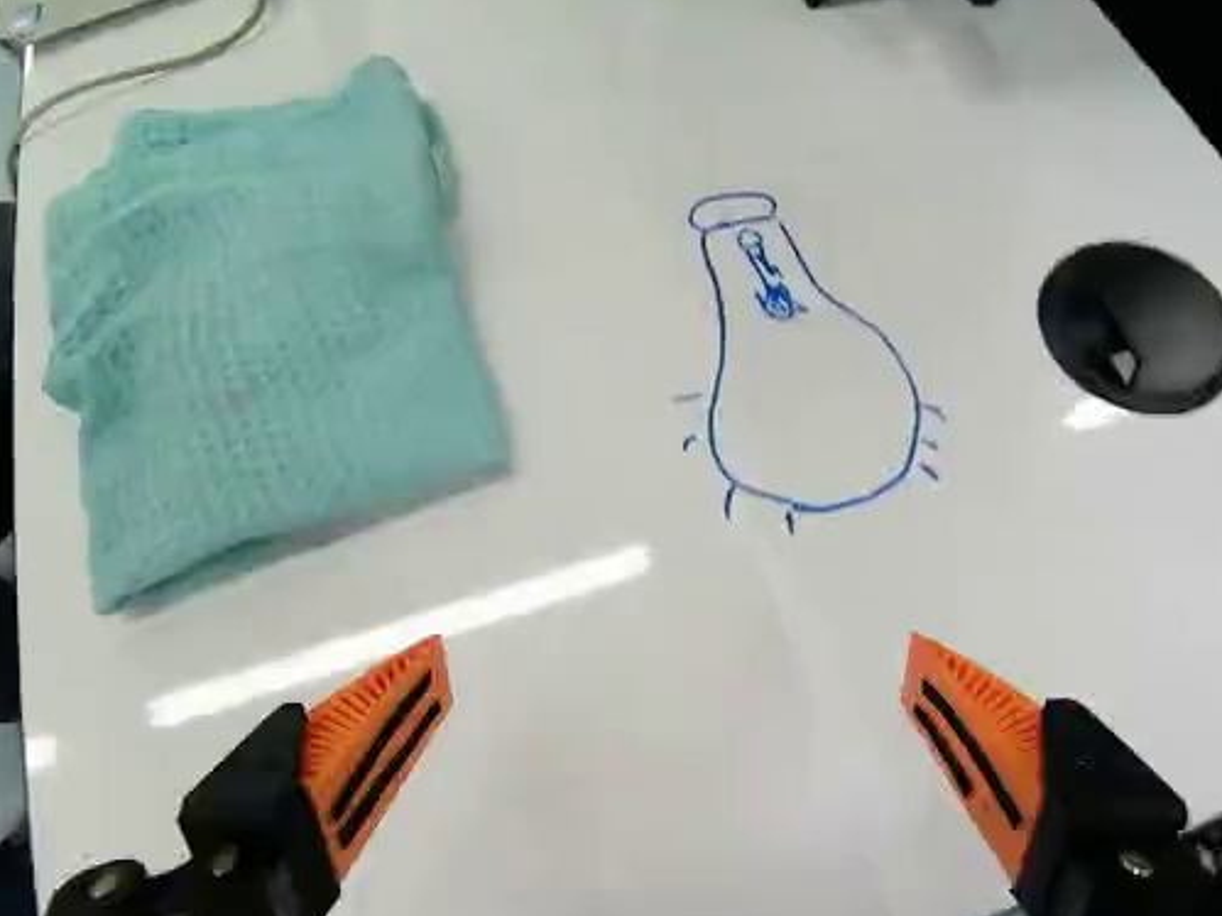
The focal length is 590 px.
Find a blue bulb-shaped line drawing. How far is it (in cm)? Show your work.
Pixel: (816, 412)
Opposite edges: (683, 436), (856, 312)
Span in the image = sqrt((856 - 683)**2 + (436 - 312)**2) = 213 px
Real span ~ 10.0 cm
Depth = focal length * real span / span in the image = 590 * 10.0 / 213 = 27.7 cm
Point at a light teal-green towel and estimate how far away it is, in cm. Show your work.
Pixel: (265, 363)
Opposite edges: (45, 378), (456, 285)
Span in the image = sqrt((456 - 45)**2 + (378 - 285)**2) = 421 px
Real span ~ 17.8 cm
Depth = focal length * real span / span in the image = 590 * 17.8 / 421 = 24.9 cm
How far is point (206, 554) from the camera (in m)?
0.227
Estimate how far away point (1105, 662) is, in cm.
22.3
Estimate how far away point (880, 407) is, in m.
0.256
